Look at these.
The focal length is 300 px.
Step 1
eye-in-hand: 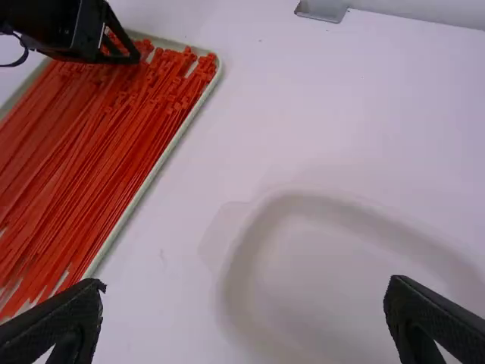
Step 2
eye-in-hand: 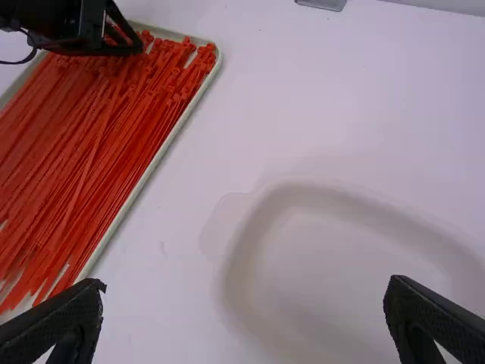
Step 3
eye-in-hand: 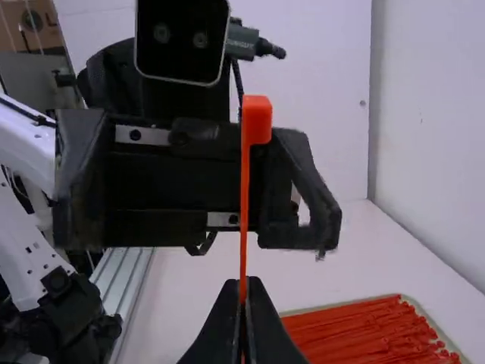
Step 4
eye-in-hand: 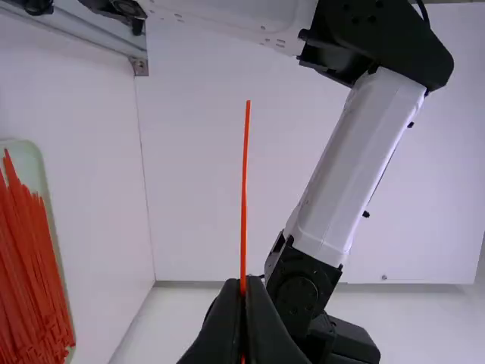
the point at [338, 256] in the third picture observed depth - 69 centimeters
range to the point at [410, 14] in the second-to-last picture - 67 centimeters
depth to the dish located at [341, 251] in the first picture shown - 26 centimeters
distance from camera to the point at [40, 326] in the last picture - 43 centimeters
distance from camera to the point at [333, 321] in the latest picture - 31 centimeters
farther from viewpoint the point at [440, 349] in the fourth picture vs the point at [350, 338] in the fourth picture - the point at [440, 349] in the fourth picture
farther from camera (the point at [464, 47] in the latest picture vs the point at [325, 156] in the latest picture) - the point at [464, 47] in the latest picture
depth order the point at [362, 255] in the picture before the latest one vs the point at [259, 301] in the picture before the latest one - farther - the point at [362, 255] in the picture before the latest one
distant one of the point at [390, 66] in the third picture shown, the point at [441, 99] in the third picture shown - the point at [390, 66] in the third picture shown
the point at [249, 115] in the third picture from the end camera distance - 33 centimeters
